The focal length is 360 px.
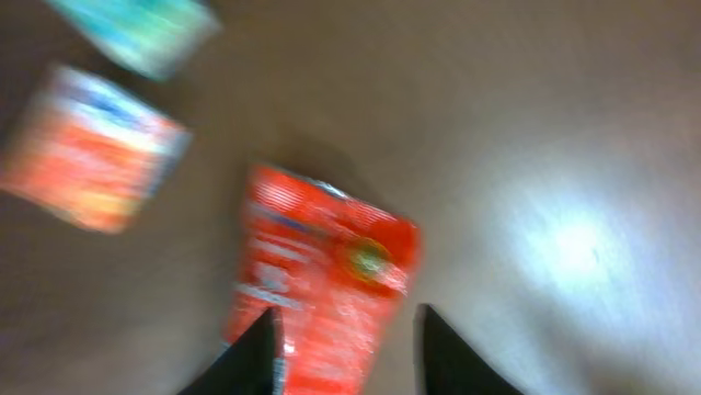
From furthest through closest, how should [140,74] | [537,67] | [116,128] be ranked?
[537,67], [140,74], [116,128]

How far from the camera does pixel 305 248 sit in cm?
21.6

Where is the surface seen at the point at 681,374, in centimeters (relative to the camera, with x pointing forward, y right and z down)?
(30.8, 28.8, 15.3)

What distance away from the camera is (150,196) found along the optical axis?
0.734ft

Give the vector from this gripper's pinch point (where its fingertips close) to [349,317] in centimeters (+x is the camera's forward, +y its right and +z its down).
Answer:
(13.1, 0.0, 4.2)

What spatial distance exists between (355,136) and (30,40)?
0.650 ft

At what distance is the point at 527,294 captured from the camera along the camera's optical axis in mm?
275

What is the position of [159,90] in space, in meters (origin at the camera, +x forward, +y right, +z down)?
(0.217, -0.118, -0.066)

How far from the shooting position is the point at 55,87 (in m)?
0.21

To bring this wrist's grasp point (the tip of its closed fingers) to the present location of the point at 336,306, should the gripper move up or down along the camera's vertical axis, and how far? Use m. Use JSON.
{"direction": "down", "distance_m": 0.034}

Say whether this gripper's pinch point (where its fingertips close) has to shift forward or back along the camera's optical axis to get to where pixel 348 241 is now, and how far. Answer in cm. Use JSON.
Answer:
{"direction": "forward", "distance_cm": 12.8}

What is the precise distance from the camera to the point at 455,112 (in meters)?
0.25

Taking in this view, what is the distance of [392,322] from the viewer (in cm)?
26.0

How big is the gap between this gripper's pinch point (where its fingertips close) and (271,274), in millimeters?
131

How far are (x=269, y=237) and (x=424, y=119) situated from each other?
130mm

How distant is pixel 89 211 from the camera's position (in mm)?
194

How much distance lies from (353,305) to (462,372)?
0.17m

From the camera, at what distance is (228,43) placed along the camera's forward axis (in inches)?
8.68

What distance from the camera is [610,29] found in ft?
0.85

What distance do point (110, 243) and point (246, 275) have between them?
8.9 centimetres

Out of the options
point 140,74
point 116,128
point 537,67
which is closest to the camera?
point 116,128

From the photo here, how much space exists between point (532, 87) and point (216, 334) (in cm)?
28.2

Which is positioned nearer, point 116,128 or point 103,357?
point 116,128

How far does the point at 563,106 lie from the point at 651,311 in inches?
7.51

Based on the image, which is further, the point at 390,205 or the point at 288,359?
the point at 390,205

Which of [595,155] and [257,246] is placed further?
[595,155]

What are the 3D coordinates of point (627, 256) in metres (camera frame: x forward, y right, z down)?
(0.285, 0.223, 0.047)
